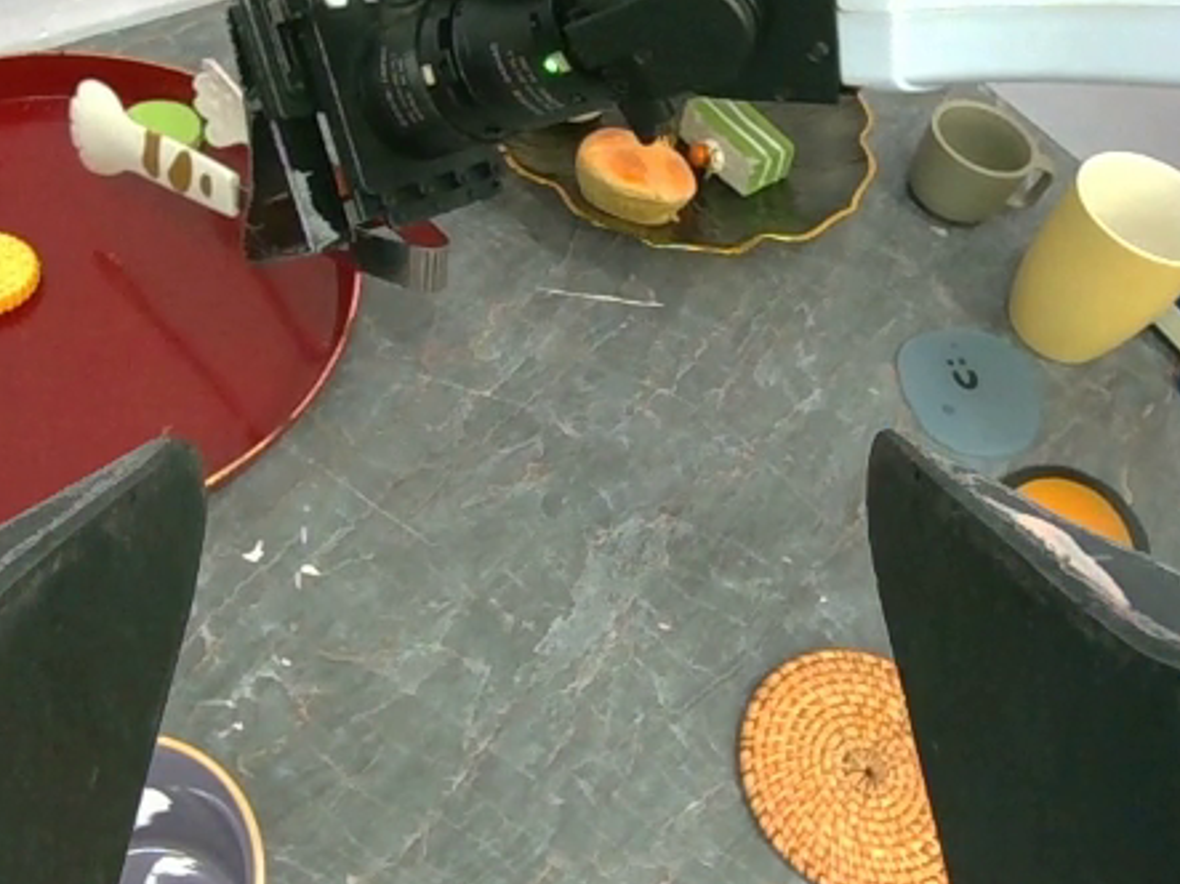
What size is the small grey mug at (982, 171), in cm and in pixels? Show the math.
True size ≈ 6.4 cm
Edge pixels: (920, 144), (1022, 188)
Size in the image = sqrt((1022 - 920)^2 + (188 - 144)^2) = 111 px
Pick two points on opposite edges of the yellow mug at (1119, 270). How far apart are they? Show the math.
True size ≈ 8.1 cm
Edge pixels: (1050, 207), (1164, 311)
Size in the image = sqrt((1164 - 1050)^2 + (311 - 207)^2) = 154 px
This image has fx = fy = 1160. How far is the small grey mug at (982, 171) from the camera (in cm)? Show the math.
Depth = focal length * true size / size in the image = 1160 * 6.4 / 111 = 66.9 cm
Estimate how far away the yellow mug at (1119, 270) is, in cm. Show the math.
Depth = focal length * true size / size in the image = 1160 * 8.1 / 154 = 61.0 cm
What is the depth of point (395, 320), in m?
0.595
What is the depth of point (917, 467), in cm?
12.9
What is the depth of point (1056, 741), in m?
0.095
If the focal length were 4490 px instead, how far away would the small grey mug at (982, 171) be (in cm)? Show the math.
Depth = focal length * true size / size in the image = 4490 * 6.4 / 111 = 258.9 cm
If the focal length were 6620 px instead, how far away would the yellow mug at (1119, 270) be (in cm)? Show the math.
Depth = focal length * true size / size in the image = 6620 * 8.1 / 154 = 348.2 cm
